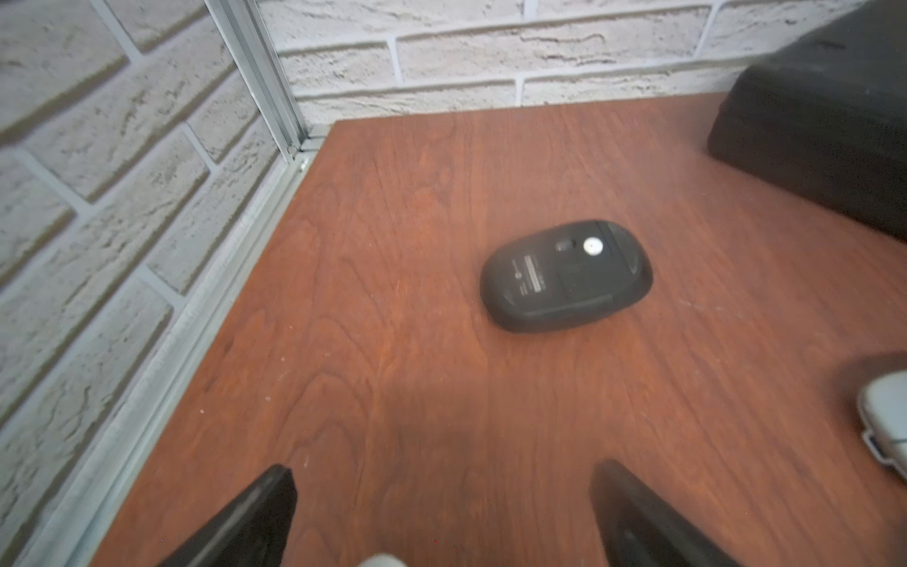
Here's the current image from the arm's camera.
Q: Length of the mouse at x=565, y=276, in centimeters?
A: 9.6 centimeters
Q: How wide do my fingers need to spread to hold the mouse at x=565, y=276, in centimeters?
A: 5.9 centimeters
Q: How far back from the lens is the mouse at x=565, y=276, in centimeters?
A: 18.2 centimeters
